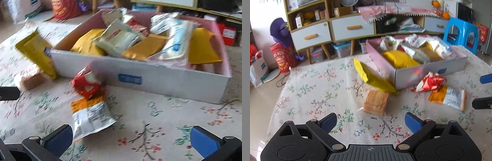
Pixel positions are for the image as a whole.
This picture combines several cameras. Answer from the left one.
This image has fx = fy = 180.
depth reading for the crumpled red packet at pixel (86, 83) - 21.1cm
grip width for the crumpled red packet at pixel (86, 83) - 2.9cm
